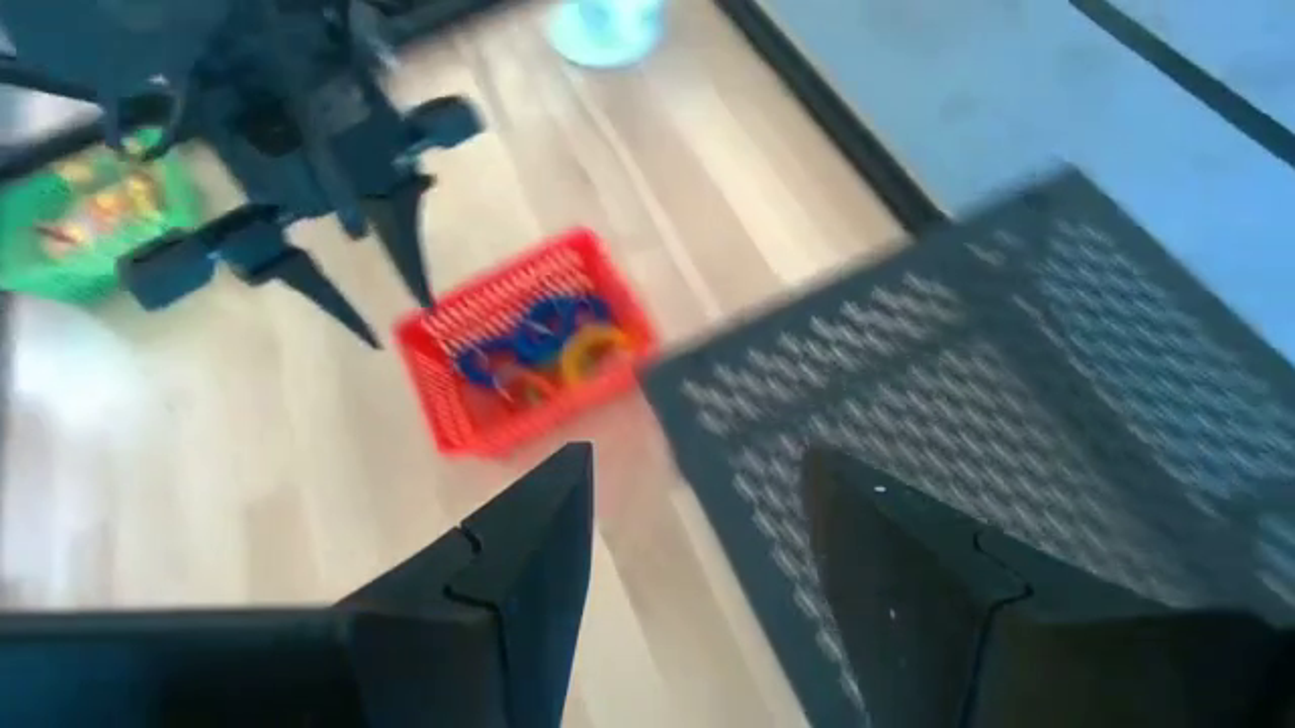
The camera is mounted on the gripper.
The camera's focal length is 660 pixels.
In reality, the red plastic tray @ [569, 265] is 11.2cm wide.
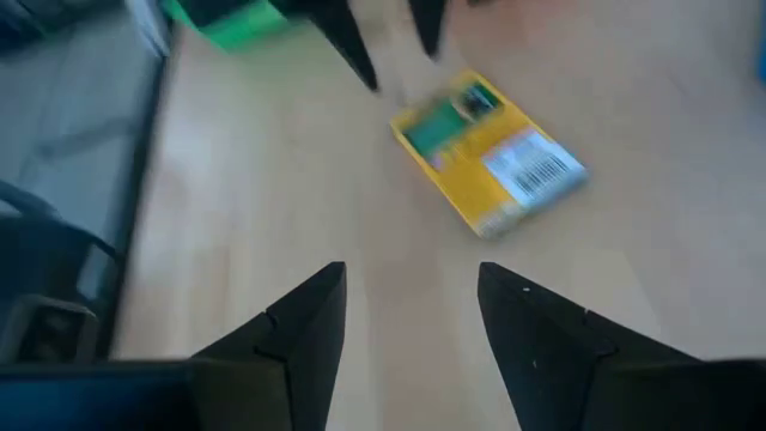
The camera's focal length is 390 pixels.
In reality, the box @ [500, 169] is 7.1cm wide.
